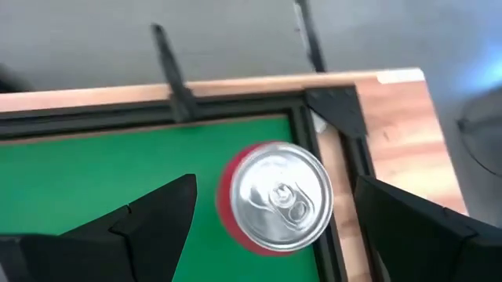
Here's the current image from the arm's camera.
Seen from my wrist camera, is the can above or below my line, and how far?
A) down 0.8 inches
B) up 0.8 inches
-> A)
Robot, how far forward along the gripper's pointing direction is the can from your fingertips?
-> 0.9 inches
